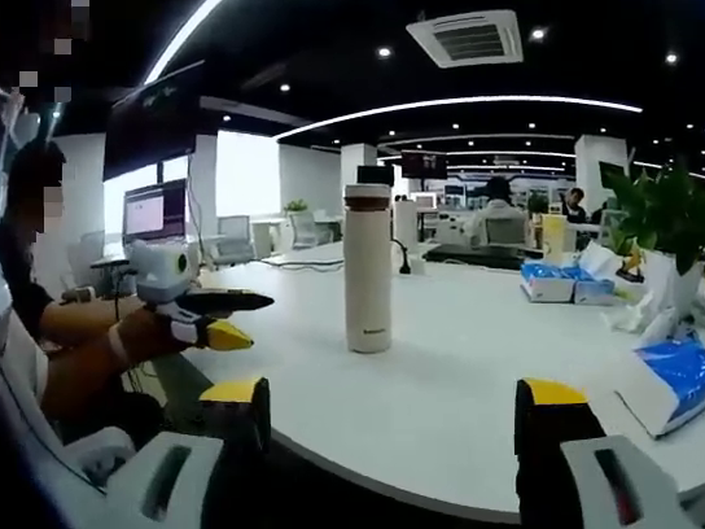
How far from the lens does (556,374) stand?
0.830 ft

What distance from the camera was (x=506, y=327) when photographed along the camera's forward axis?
0.40 meters

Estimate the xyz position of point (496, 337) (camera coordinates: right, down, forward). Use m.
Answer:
(0.222, 0.116, 0.373)

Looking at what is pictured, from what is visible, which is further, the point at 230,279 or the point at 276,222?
the point at 276,222

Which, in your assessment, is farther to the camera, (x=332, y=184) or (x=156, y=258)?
(x=332, y=184)

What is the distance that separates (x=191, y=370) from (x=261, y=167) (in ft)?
19.40

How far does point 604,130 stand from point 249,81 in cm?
636.6

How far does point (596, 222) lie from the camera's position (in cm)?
261.4

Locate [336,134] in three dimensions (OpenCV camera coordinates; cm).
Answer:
(-46.2, -313.7, 610.3)

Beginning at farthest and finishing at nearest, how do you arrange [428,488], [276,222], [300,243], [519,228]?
1. [276,222]
2. [300,243]
3. [519,228]
4. [428,488]

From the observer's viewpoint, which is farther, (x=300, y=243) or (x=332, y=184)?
(x=332, y=184)

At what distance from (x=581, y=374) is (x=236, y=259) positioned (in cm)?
342.0

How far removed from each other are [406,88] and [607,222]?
3476 millimetres

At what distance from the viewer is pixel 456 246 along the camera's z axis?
1.00 metres

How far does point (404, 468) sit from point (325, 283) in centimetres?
57.8

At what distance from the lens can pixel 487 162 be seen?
516.9 cm

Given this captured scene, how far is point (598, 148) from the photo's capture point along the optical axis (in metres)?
3.33

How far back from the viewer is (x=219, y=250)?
10.418 feet

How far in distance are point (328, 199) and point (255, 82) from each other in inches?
145.48

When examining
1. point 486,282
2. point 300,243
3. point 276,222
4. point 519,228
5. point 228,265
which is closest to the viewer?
point 486,282

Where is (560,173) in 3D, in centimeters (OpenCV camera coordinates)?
(465.2, -210.2, 463.5)

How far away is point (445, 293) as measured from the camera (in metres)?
0.59

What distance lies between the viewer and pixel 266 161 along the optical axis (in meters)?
5.60
